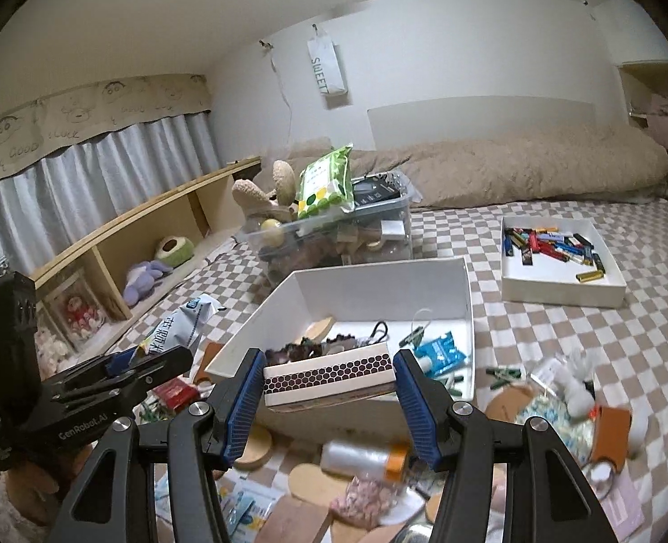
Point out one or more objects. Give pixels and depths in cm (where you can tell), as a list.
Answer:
- clear roll [364, 457]
- pink bag [364, 500]: 19.8 cm
- long matchbox [328, 376]: 10.4 cm

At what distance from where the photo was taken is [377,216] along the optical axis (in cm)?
53.3

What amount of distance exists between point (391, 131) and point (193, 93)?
110.6 centimetres

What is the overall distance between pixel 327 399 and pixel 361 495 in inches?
7.65

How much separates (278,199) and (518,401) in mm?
552

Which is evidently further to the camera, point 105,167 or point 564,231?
point 105,167

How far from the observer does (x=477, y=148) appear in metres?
0.882

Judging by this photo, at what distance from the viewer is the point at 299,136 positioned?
4.210ft

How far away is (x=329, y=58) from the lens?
0.945 metres

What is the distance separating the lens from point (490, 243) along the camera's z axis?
63.3cm

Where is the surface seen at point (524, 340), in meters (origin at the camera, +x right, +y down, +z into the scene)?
(0.299, 0.104, 0.351)

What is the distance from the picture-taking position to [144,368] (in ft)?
0.453

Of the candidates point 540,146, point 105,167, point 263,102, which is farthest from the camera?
point 263,102

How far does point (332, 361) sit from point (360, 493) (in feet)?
0.662

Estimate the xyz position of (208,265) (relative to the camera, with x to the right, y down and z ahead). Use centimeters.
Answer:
(-45.5, -2.3, 93.6)

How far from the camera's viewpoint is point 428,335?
0.428 meters

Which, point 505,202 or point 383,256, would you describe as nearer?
point 383,256

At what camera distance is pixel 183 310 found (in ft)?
0.598
